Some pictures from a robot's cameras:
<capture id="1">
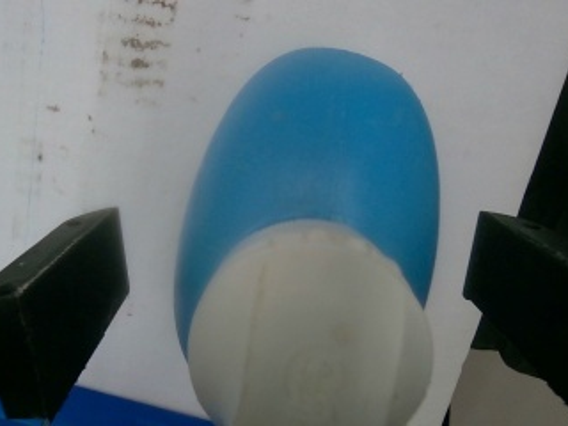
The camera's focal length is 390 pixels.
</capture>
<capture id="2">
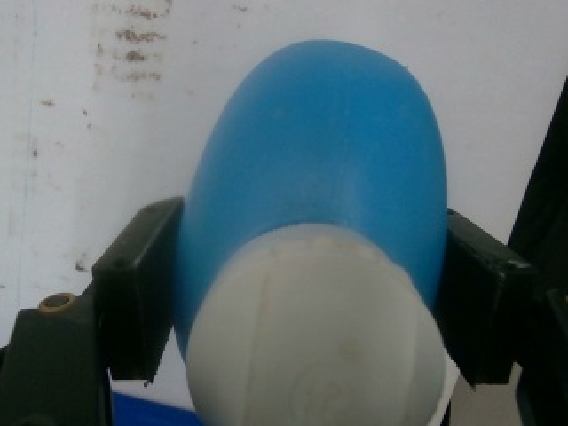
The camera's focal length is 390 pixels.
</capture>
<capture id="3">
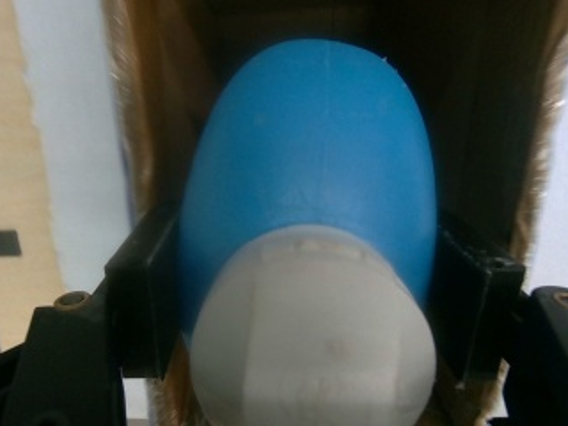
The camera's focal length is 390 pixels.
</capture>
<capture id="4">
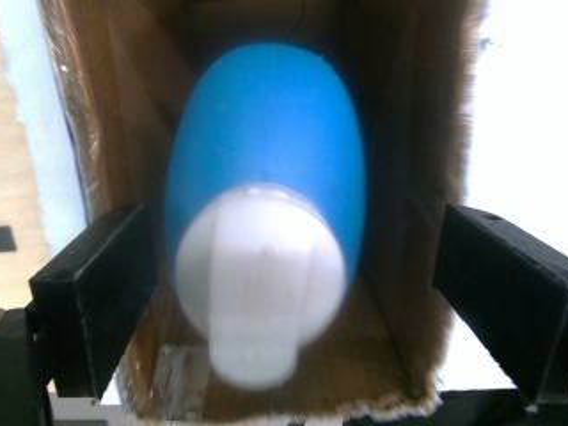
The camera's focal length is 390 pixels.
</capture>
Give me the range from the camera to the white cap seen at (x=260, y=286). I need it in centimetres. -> 7.8 cm
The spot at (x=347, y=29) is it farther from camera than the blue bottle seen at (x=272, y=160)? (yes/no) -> yes
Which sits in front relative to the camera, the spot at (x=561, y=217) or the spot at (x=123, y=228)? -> the spot at (x=123, y=228)
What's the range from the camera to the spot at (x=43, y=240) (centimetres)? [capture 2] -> 23.7 cm
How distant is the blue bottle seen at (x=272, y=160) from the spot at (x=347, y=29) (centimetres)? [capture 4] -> 15.0 cm
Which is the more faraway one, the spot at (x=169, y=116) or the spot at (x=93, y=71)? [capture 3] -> the spot at (x=93, y=71)
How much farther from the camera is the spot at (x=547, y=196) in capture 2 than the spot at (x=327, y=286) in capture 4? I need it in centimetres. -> 30.6 cm
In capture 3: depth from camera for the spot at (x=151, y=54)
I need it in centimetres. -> 9.6 cm
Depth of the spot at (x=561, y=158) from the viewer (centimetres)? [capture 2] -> 38.3 cm
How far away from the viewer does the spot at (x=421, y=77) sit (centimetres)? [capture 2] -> 22.1 cm
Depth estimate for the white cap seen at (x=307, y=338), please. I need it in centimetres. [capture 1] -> 4.6 cm
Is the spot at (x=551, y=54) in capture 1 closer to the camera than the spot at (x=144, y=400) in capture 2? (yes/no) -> yes
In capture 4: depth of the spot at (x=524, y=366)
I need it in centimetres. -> 7.4 cm
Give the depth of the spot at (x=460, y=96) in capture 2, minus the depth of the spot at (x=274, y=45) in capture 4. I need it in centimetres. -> 11.7 cm
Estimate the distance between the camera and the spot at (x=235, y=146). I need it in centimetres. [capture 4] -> 9.2 cm
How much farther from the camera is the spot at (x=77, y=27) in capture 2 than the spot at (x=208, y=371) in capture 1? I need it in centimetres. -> 16.2 cm
